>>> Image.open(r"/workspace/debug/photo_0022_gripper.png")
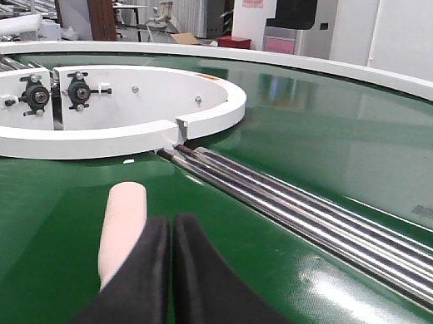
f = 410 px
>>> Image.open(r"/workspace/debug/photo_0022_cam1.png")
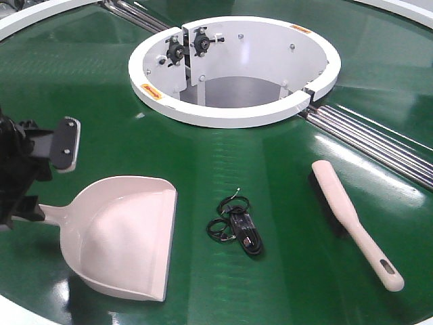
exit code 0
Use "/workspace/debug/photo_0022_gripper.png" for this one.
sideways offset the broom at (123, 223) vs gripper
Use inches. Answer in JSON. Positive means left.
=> {"left_in": 1.5}
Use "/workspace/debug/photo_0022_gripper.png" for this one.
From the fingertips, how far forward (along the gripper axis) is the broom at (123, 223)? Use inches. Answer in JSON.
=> {"result_in": 8.2}
